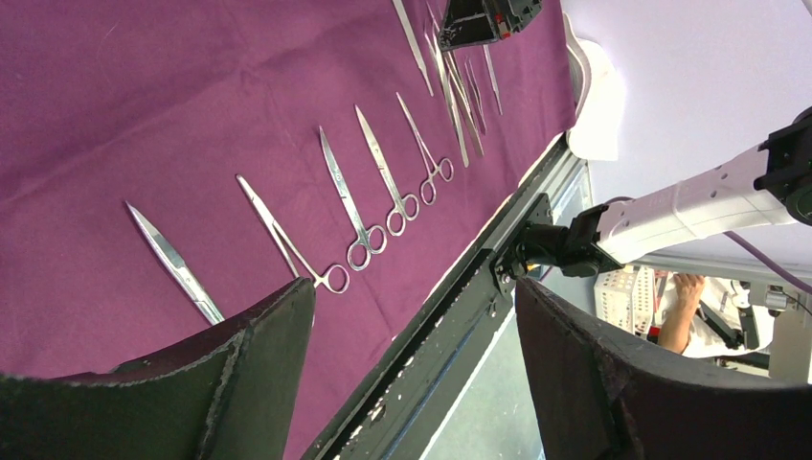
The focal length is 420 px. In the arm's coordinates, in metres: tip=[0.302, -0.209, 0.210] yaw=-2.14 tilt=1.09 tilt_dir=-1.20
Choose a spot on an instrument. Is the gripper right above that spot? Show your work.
Instrument: at (173, 263)
Going straight down, the gripper lands at: (196, 245)
Offset right in the image ≈ -0.014 m
Offset up in the image ≈ -0.010 m
Image right, in the arm's axes = (cos(yaw), sin(yaw)) = (cos(-2.14), sin(-2.14)) = (-0.539, -0.842)
Image up, in the arm's axes = (-sin(yaw), cos(yaw)) = (0.842, -0.539)
Move = offset right × image right + offset up × image up = -0.014 × (-0.539, -0.842) + (-0.010) × (0.842, -0.539) = (-0.001, 0.017) m
Target = tip + move = (0.302, -0.209) + (-0.001, 0.017) = (0.301, -0.192) m
Distance to move = √((-0.001)² + 0.017²) = 0.017 m
Lined up (within 0.02 m)? 0.017 < 0.02, so yes
